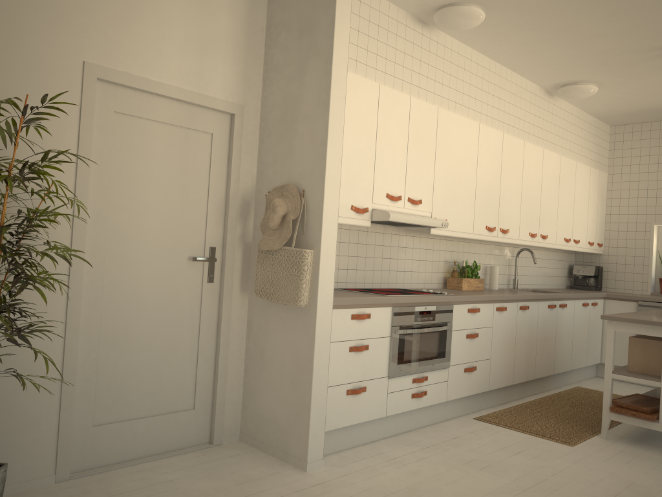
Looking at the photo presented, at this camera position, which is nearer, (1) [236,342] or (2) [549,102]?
(1) [236,342]

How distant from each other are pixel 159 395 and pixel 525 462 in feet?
7.18

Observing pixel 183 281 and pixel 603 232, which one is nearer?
pixel 183 281

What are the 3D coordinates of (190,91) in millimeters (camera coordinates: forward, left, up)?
(3183, 781, 847)

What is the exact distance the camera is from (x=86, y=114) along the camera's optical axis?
279 centimetres

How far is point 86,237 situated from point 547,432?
329 centimetres

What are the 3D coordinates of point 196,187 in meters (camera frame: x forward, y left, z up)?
(3.28, 0.77, 0.33)

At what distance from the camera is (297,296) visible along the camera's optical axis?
3113mm

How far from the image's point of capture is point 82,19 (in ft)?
9.07

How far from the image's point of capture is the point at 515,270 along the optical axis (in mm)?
5806

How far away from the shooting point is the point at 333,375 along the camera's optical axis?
3281mm

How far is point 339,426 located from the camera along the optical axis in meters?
3.33

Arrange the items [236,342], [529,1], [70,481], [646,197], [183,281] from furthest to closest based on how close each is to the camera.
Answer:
[646,197], [529,1], [236,342], [183,281], [70,481]

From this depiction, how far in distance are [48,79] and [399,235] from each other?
2.75m

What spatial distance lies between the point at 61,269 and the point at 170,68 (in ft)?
3.97

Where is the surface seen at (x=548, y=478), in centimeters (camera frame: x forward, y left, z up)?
(321, -122, -131)

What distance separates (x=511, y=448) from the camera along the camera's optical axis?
12.1ft

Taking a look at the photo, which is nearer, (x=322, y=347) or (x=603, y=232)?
(x=322, y=347)

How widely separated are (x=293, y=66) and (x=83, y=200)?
1396 mm

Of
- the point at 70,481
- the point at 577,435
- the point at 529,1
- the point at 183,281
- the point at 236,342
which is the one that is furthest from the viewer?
the point at 577,435

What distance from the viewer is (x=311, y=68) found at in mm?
3234

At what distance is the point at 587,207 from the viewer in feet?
21.1

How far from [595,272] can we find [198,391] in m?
5.12
